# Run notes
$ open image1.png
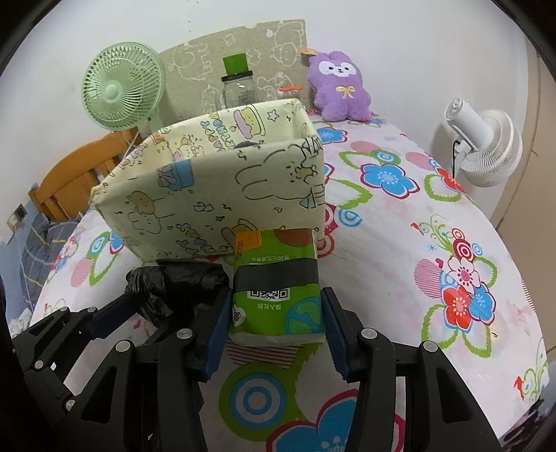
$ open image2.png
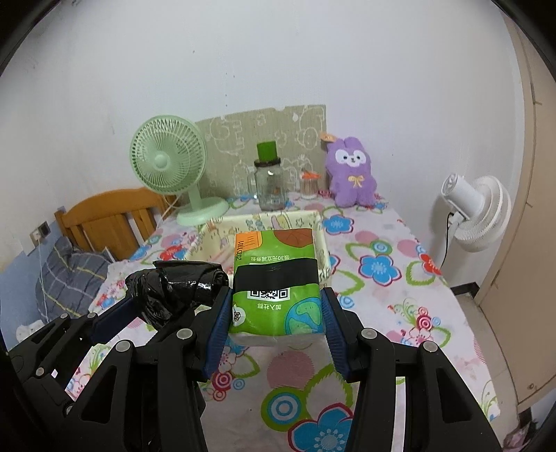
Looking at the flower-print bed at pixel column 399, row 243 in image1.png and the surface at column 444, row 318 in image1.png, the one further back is the flower-print bed at pixel column 399, row 243 in image1.png.
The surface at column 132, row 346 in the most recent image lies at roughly 6.2 cm from the camera.
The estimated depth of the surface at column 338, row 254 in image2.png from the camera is 39.8 cm.
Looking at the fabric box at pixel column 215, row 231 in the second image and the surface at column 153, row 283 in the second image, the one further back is the fabric box at pixel column 215, row 231 in the second image.
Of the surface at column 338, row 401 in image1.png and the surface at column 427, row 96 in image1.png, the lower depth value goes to the surface at column 338, row 401 in image1.png.
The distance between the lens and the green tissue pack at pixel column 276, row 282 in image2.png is 11.5 cm.
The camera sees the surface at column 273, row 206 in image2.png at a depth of 58.6 cm.
